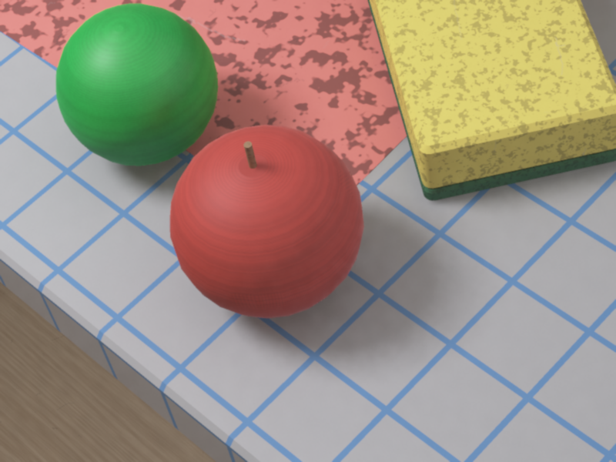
Camera-to-spot at pixel (535,256) range? Tell me briefly.
The camera is 49.3 cm from the spot at pixel (535,256).
How far off is the ball at (136,85) from the spot at pixel (603,443)? Tell me briefly.
Approximately 19.0 cm.
In this picture, how far from the camera is the spot at pixel (441,202)? Tell me briefly.
Maybe 51.2 cm.
Estimate the camera's range to the ball at (136,85). Tell me briefly.
49.5 cm or so.
Say whether the spot at pixel (467,131) is located less than 26 cm from the camera that shot this.
No.
How far away does the spot at pixel (438,118) sit from the point where this was shot? Tell me briefly.
Estimated at 49.7 cm.
